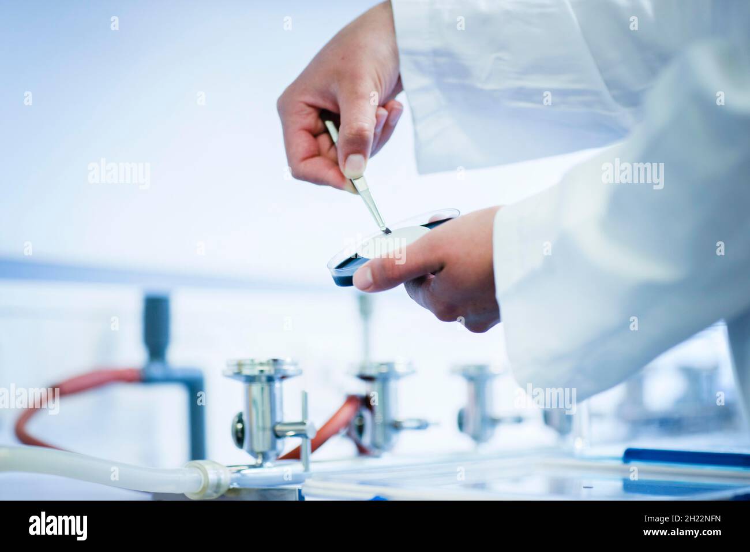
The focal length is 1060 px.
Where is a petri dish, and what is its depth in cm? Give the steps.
Pixel: (382, 245)
Endpoints: (330, 272), (457, 209)
Size in pixels = √((457 - 330)² + (272 - 209)²) = 142 px
True size ≈ 8.9 cm
Distance from the camera = focal length · true size / size in pixels = 1060 · 8.9 / 142 = 66.4 cm
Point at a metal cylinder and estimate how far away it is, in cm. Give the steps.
Pixel: (261, 406)
Endpoints: (259, 464), (262, 360)
Size in pixels = √((262 - 259)² + (464 - 360)²) = 104 px
True size ≈ 7.1 cm
Distance from the camera = focal length · true size / size in pixels = 1060 · 7.1 / 104 = 72.4 cm
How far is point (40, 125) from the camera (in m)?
1.038
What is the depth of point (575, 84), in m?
0.805
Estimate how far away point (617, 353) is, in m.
0.585
